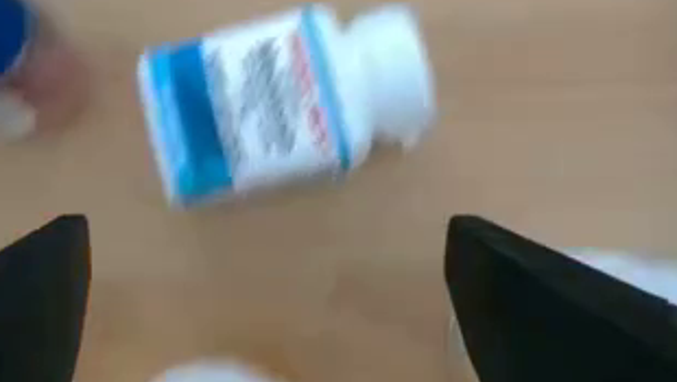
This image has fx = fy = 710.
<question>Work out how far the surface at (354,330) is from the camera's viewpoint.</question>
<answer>About 23.7 cm from the camera.</answer>
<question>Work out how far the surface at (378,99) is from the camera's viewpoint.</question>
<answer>About 21.1 cm from the camera.</answer>
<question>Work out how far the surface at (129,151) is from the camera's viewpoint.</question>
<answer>About 24.1 cm from the camera.</answer>
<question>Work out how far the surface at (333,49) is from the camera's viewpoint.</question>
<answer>About 20.9 cm from the camera.</answer>
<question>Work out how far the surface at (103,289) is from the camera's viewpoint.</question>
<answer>About 23.5 cm from the camera.</answer>
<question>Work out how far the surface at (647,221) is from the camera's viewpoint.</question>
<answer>About 24.4 cm from the camera.</answer>
